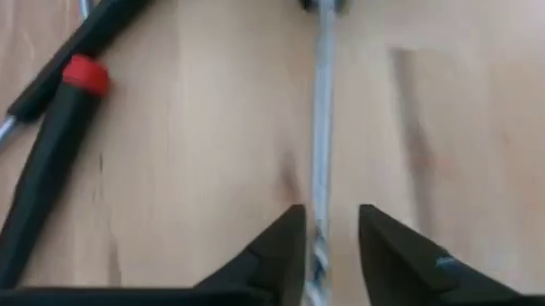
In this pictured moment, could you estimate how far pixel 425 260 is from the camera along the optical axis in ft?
0.215

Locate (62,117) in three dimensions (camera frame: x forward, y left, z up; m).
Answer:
(0.138, 0.079, 0.013)

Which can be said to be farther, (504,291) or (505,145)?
(505,145)

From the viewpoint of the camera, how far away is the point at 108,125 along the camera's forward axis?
148mm

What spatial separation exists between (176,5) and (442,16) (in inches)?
4.85

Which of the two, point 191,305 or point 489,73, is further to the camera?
point 489,73

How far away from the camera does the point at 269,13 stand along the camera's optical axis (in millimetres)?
158

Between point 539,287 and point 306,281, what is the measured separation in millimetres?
104

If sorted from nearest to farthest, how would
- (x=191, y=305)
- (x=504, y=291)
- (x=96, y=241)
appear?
(x=191, y=305) → (x=504, y=291) → (x=96, y=241)

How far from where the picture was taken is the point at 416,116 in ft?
0.504

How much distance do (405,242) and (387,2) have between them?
12.8cm

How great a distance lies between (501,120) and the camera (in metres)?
0.155

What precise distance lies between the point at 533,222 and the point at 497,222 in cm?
1.8

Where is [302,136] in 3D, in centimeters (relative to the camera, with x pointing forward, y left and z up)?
(15.0, -1.3, 0.7)

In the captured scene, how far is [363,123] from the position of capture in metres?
0.152

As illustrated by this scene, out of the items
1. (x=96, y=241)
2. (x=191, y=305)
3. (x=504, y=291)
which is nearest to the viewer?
(x=191, y=305)

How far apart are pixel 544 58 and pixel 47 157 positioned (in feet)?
0.733

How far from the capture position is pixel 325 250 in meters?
0.143

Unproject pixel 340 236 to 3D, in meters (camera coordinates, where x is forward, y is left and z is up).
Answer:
(0.145, -0.029, -0.035)

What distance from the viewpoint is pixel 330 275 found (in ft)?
0.464

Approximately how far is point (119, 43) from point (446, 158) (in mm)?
151

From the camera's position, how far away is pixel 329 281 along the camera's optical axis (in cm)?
14.1

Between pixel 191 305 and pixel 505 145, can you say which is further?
pixel 505 145
